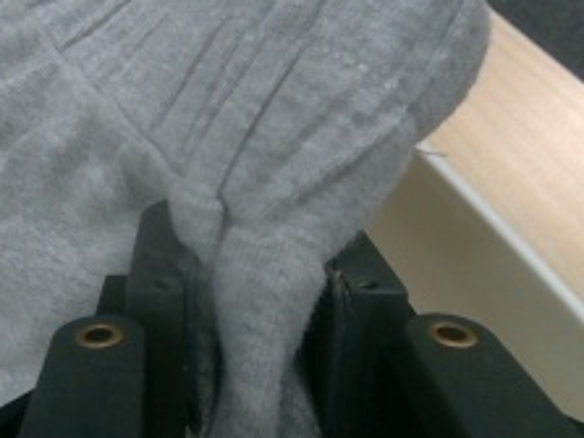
how far away is pixel (506, 410) from the camera in this shot
(in inches) -> Roughly 2.4 inches from the viewpoint.
How much distance separates the camera from pixel (208, 163), in inches? -> Somewhere near 3.5 inches.
Is pixel (74, 399) or pixel (292, 82) the nearer one? -> Pixel (74, 399), I think.
How far back from the lens is pixel (548, 308), in inches? -> 6.1 inches, roughly.
Can you tell how far pixel (155, 6) is from the camera, in inches? -> Around 4.8 inches.
Depth estimate for pixel (357, 258), please. (in inches) -> Its depth is about 3.3 inches.
